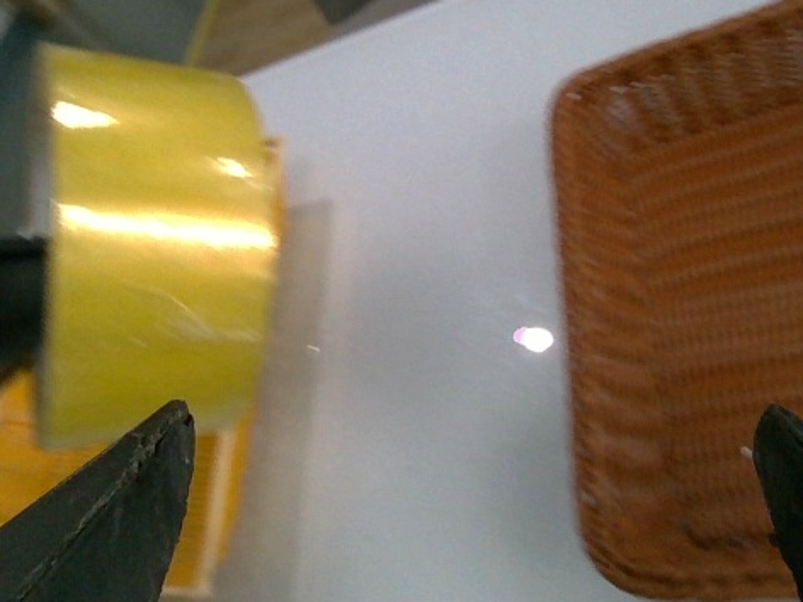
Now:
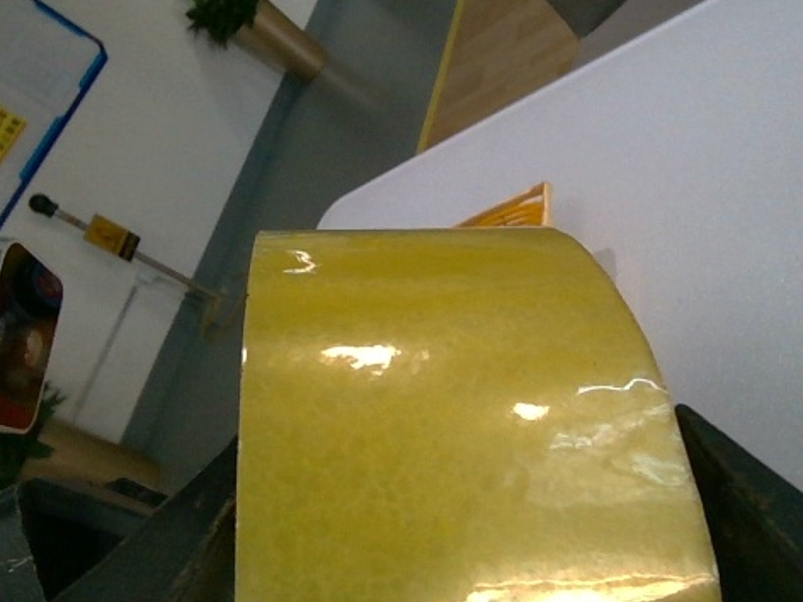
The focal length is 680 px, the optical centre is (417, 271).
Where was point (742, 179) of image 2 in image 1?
[433, 148]
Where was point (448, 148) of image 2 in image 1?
hidden
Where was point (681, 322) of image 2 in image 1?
[378, 253]
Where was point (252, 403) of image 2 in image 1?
moved
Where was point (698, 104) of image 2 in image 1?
[409, 88]
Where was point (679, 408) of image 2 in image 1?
on the gripper
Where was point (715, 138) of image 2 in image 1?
[418, 115]
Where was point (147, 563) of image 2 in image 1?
on the gripper
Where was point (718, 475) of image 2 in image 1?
on the gripper
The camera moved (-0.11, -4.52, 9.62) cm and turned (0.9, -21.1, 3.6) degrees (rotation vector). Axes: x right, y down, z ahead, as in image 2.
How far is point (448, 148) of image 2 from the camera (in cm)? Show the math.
Same point in image 1: hidden, so can't triangulate
Depth ≈ 82.1 cm
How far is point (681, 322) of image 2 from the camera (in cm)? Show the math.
Same point in image 1: (378, 253)
Lens distortion: small
Without the rotation = (378, 253) rotated by (-0.9, 21.1, -3.6) degrees = (635, 258)
Disparity in y = 258 - 322 = -64 px
Pixels from centre = 258 - 271 = -13 px
Depth = (focal length × move down - pixels from centre × move ahead) / disparity = (680 × (-4.52) - (-13) × 9.62) / (-64) = (-3073.6 - (-125.06)) / (-64) = -2948.54 / (-64) = 46.1 cm
